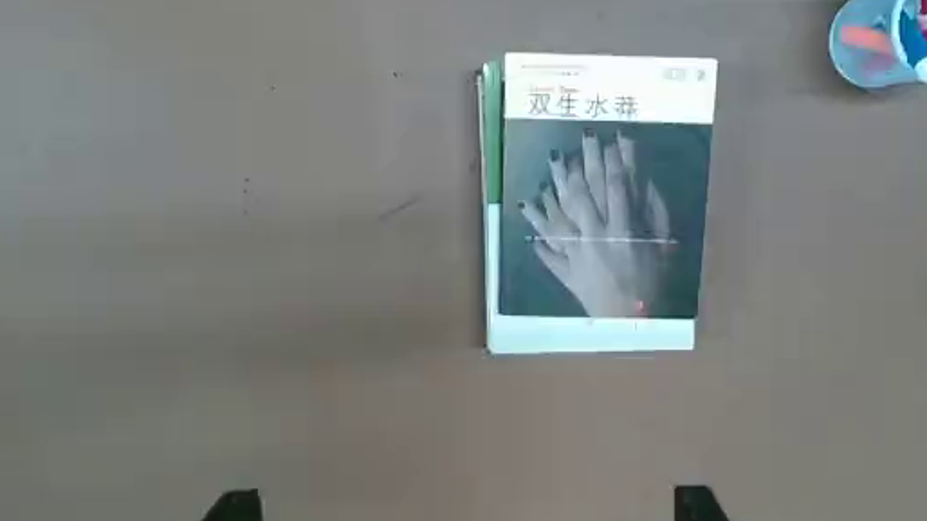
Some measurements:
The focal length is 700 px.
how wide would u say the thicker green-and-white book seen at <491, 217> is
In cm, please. Approximately 18.2 cm
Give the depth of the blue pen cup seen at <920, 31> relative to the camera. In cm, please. Approximately 53.2 cm
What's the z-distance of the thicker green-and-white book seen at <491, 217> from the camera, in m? Approximately 0.573 m
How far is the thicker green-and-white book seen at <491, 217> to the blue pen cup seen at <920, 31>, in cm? Approximately 36.2 cm
